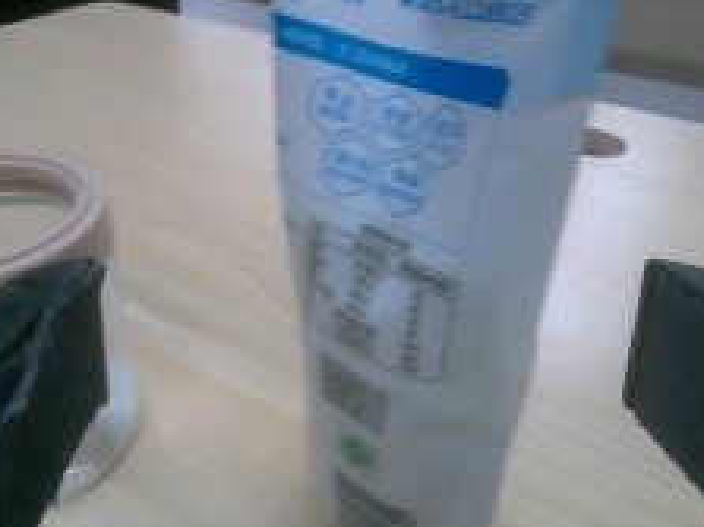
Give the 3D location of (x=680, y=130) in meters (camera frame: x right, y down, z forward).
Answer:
(0.219, -0.089, 0.473)

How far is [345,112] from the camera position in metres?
0.144

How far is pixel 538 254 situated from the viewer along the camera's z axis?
132 millimetres

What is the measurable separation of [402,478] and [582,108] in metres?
0.093

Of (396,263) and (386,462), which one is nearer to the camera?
(396,263)

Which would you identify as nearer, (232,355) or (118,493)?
(118,493)

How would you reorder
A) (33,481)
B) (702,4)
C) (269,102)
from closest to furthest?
(33,481) → (269,102) → (702,4)

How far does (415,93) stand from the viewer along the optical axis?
0.132 metres

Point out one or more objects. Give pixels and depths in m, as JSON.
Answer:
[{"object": "pouch", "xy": [430, 231], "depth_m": 0.138}]

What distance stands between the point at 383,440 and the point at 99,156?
32.7 cm

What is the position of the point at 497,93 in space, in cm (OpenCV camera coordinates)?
(2.5, -3.0, 12.3)

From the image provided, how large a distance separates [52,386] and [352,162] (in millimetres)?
85

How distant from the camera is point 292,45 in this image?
0.148m

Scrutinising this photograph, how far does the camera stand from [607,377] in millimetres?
279

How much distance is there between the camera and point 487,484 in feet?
0.529

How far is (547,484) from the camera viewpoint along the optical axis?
236 millimetres

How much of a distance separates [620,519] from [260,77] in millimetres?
419

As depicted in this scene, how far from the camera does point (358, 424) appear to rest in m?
0.165
